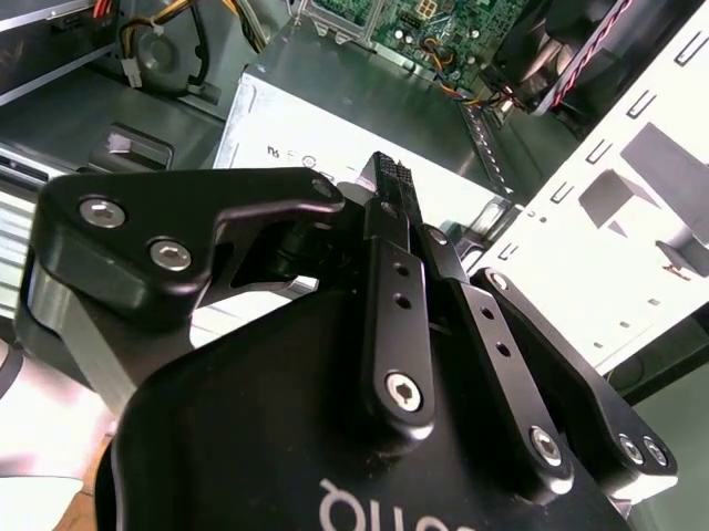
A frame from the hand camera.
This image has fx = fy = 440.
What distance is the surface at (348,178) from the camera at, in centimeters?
It's 21.3 centimeters away.
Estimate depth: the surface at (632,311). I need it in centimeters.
Roughly 47.6 centimeters.
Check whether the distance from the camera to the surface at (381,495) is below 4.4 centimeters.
no
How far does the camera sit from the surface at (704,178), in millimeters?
Looks like 268 millimeters.
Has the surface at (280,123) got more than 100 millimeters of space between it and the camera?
yes
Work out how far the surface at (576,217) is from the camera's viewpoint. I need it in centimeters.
I'd estimate 40.4 centimeters.
